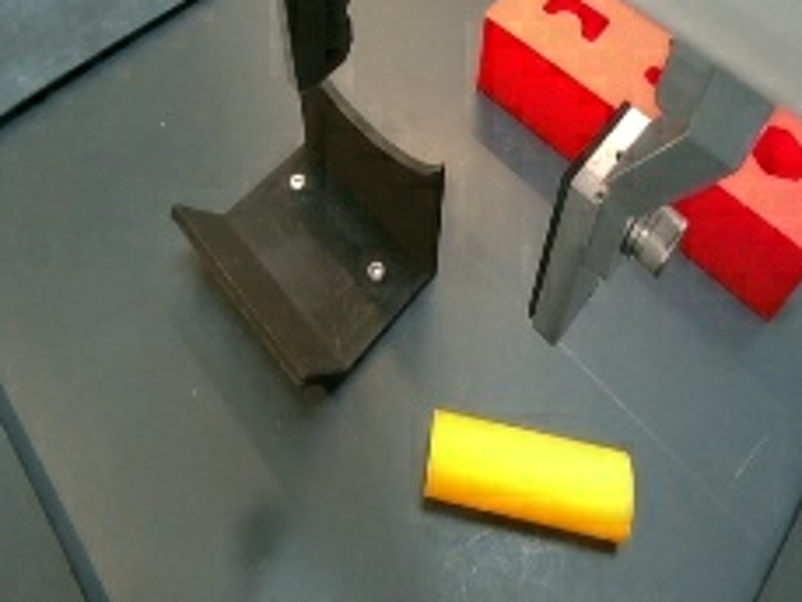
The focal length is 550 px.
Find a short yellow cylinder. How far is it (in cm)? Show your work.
Location: (534, 477)
Edge pixels: (430, 455), (631, 501)
Apparent size = sqrt((631 - 430)^2 + (501 - 455)^2) = 206 px
Real size: about 9.8 cm
Distance = focal length * real size / apparent size = 550 * 9.8 / 206 = 26.2 cm
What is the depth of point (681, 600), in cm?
26.4
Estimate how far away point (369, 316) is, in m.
0.323
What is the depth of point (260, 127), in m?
0.398
